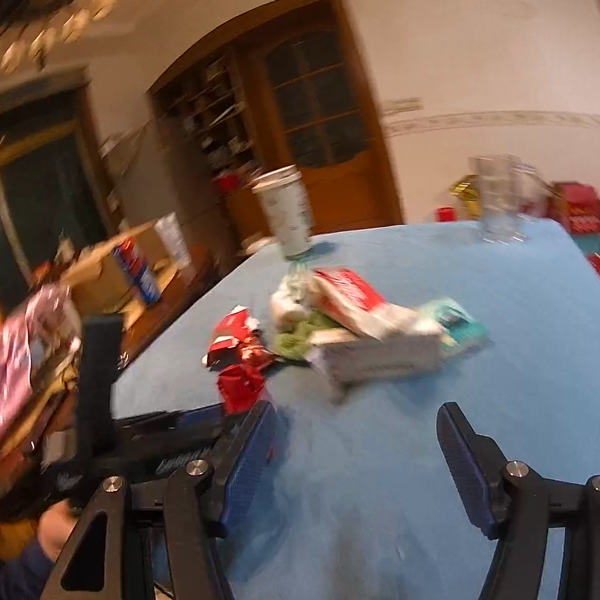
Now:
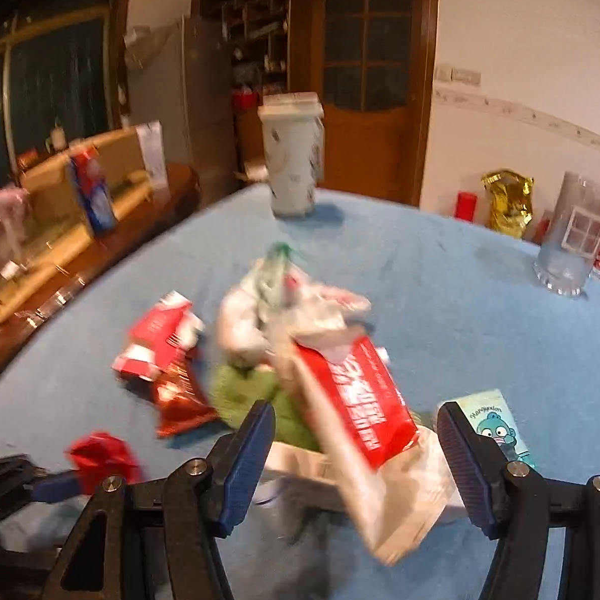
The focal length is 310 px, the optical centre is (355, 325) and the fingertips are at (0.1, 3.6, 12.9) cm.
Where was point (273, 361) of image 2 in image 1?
[308, 315]
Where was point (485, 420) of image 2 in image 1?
[441, 311]
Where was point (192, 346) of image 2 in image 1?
[255, 328]
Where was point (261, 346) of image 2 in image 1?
[300, 309]
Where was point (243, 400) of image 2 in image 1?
[294, 343]
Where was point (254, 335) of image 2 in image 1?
[294, 305]
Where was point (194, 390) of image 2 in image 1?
[263, 346]
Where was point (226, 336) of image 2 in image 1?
[277, 310]
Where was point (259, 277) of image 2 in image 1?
[288, 281]
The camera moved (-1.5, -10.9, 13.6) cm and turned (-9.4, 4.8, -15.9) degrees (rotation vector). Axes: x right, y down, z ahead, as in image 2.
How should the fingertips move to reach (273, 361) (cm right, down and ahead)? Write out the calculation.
Same point in image 1: (308, 315)
Lens distortion: small
Corrected for the turn = (308, 315) rotated by (9.4, -4.8, 15.9) degrees = (292, 247)
Parallax in y = 247 - 361 = -114 px
Pixels from centre = 247 - 325 = -78 px
Depth = (focal length × move down - pixels from centre × move ahead) / parallax = (310 × (-10.9) - (-78) × 13.6) / (-114) = (-3379 - (-1060.8)) / (-114) = -2318.2 / (-114) = 20.3 cm
Right of the camera ≈ -5.6 cm
Down from the camera ≈ 2.5 cm
From the fingertips = (right, down, depth) - fingertips = (-5.6, 2.5, 20.3) - (0.1, 3.6, 12.9) = (-5.7, -1.1, 7.4) cm
Would closing now pinch that exact spot? no
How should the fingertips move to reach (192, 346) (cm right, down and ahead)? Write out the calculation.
Same point in image 1: (255, 328)
Lens distortion: significant, but it mostly cancels in the depth
Corrected for the turn = (255, 328) rotated by (9.4, -4.8, 15.9) degrees = (234, 244)
Parallax in y = 244 - 346 = -102 px
Pixels from centre = 244 - 325 = -81 px
Depth = (focal length × move down - pixels from centre × move ahead) / parallax = (310 × (-10.9) - (-81) × 13.6) / (-102) = (-3379 - (-1101.6)) / (-102) = -2277.4 / (-102) = 22.3 cm
Right of the camera ≈ -13.0 cm
Down from the camera ≈ 1.7 cm
From the fingertips = (right, down, depth) - fingertips = (-13.0, 1.7, 22.3) - (0.1, 3.6, 12.9) = (-13.1, -1.9, 9.4) cm
Would closing now pinch that exact spot? no
